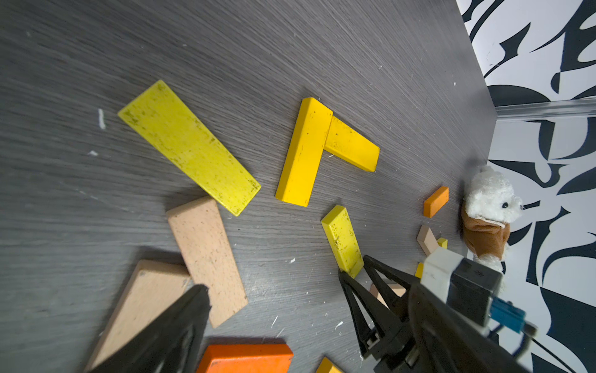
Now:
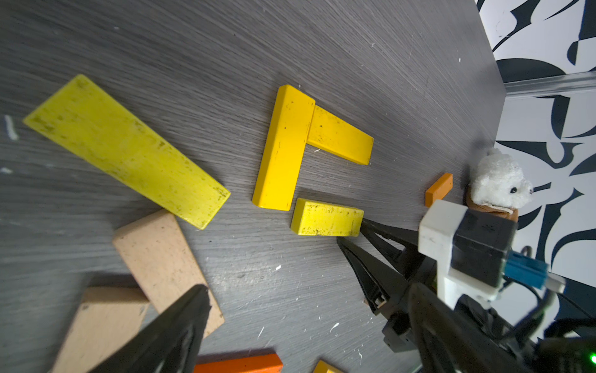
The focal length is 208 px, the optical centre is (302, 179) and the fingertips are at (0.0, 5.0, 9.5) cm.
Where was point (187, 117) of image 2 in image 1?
[230, 119]
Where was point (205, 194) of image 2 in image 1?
[241, 185]
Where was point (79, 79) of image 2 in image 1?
[160, 83]
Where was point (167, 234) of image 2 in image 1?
[210, 217]
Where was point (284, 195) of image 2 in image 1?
[303, 193]
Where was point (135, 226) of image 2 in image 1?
[186, 208]
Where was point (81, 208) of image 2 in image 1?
[143, 190]
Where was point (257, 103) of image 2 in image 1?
[284, 112]
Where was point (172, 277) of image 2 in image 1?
[210, 256]
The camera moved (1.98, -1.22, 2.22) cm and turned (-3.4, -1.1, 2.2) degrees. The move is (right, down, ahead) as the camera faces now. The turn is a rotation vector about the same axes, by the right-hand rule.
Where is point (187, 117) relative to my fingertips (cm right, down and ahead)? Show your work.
In image 1: (230, 119)
Lens distortion: small
With the camera's turn undone = (230, 119) rotated by (3.4, 1.1, -2.2) degrees = (231, 109)
Shift in x = 231 - 187 = 44 px
Pixels from centre = 231 - 302 = -71 px
Depth = (focal length * move right - pixels from centre * move ahead) / shift = (208 * 1.98 - (-71) * 2.22) / 44 = (411.84 - (-157.62)) / 44 = 569.46 / 44 = 12.9 cm
Right of the camera ~ -7.1 cm
Down from the camera ~ -3.7 cm
From the fingertips = (right, down, depth) - fingertips = (-7.1, -3.7, 12.9) - (0.0, 5.0, 9.5) = (-7.1, -8.7, 3.4) cm
Between the fingers? no
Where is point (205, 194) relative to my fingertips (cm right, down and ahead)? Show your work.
In image 1: (241, 185)
Lens distortion: small
With the camera's turn undone = (241, 185) rotated by (3.4, 1.1, -2.2) degrees = (245, 175)
Shift in x = 245 - 205 = 40 px
Pixels from centre = 245 - 302 = -57 px
Depth = (focal length * move right - pixels from centre * move ahead) / shift = (208 * 1.98 - (-57) * 2.22) / 40 = (411.84 - (-126.54)) / 40 = 538.38 / 40 = 13.5 cm
Right of the camera = (x - centre x) * depth / focal length = (205 - 302) * 13.5 / 208 = -6.3 cm
Down from the camera = (y - centre y) * depth / focal length = (194 - 179) * 13.5 / 208 = 1.0 cm
From the fingertips = (right, down, depth) - fingertips = (-6.3, 1.0, 13.5) - (0.0, 5.0, 9.5) = (-6.3, -4.0, 4.0) cm
Between the fingers? no
